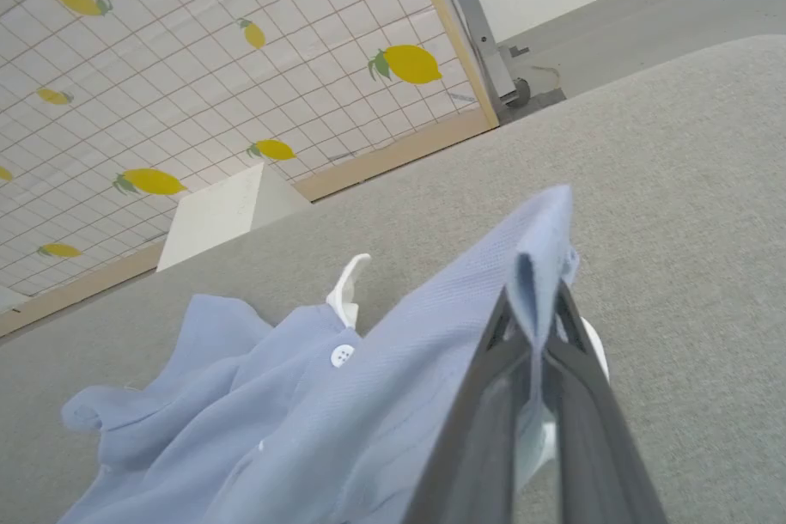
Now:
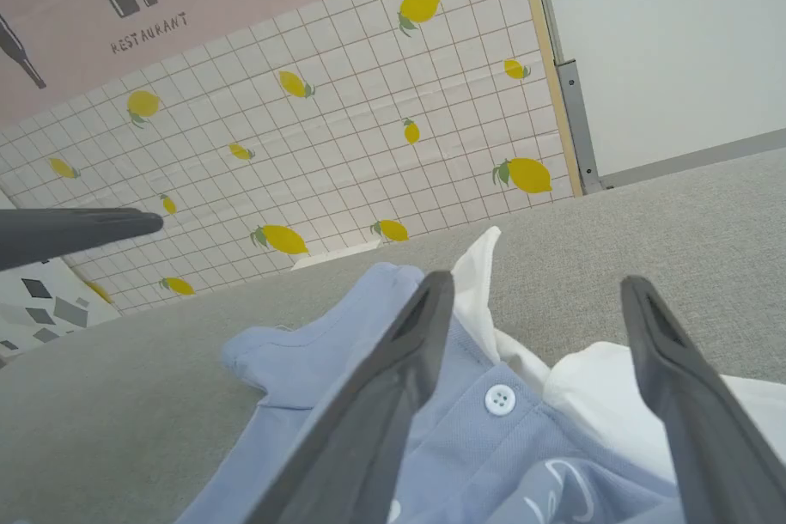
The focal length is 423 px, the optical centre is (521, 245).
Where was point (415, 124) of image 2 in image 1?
[254, 24]
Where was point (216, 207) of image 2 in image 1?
[57, 163]
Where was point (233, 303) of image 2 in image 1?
[98, 342]
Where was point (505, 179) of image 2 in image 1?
[385, 73]
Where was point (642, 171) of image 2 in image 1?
[543, 30]
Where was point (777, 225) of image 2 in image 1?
[626, 218]
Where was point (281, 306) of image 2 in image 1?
[146, 347]
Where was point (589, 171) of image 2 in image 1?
[484, 39]
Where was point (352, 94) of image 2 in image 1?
[161, 0]
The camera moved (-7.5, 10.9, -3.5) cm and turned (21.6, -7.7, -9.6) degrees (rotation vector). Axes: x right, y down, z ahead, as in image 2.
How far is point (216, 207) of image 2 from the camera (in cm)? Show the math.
Match in image 1: (57, 163)
Lens distortion: too large to triangulate
Depth by eye ≈ 94.3 cm
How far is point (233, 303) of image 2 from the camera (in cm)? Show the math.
Match in image 1: (98, 342)
Lens distortion: too large to triangulate
Depth by eye ≈ 40.2 cm
